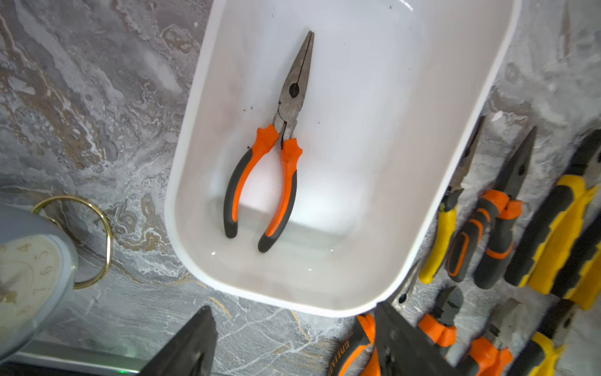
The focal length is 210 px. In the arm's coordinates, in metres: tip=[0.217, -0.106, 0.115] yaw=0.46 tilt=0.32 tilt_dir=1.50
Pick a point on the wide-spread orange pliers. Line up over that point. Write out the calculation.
Wide-spread orange pliers: at (297, 80)
Where the gripper would land: (278, 238)
Gap right in the image ≈ 0.016 m
Gap up in the image ≈ 0.116 m
Image right, in the arm's axes = (cos(yaw), sin(yaw)) = (cos(0.46), sin(0.46)) = (0.896, 0.444)
Image up, in the arm's axes = (-sin(yaw), cos(yaw)) = (-0.444, 0.896)
Move = gap right * image right + gap up * image up = 0.016 * (0.896, 0.444) + 0.116 * (-0.444, 0.896) = (-0.037, 0.111) m
Target = tip + move = (0.217, -0.106) + (-0.037, 0.111) = (0.180, 0.005) m
Length of the move = sqrt((-0.037)^2 + 0.111^2) = 0.117 m
Lined up before the move (within 0.02 m)? 0.117 >= 0.02, so no
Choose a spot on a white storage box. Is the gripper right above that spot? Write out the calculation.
White storage box: at (405, 63)
Where the gripper would land: (278, 238)
Gap right in the image ≈ 0.113 m
Gap up in the image ≈ 0.135 m
Image right, in the arm's axes = (cos(yaw), sin(yaw)) = (cos(0.46), sin(0.46)) = (0.896, 0.444)
Image up, in the arm's axes = (-sin(yaw), cos(yaw)) = (-0.444, 0.896)
Move = gap right * image right + gap up * image up = 0.113 * (0.896, 0.444) + 0.135 * (-0.444, 0.896) = (0.041, 0.171) m
Target = tip + move = (0.217, -0.106) + (0.041, 0.171) = (0.258, 0.065) m
Length of the move = sqrt(0.041^2 + 0.171^2) = 0.176 m
Lined up (within 0.02 m)? 0.176 >= 0.02, so no
